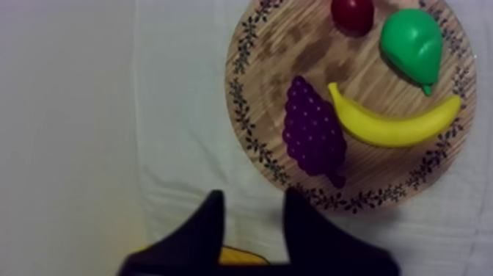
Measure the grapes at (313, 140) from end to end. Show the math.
Actual span ≈ 12.1 cm
Endpoints: (294, 78), (325, 176)
Span in pixels = √((325 − 294)² + (176 − 78)²) = 103 px
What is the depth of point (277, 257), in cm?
41.2
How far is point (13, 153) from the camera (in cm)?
31.7
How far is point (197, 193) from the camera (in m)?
0.467
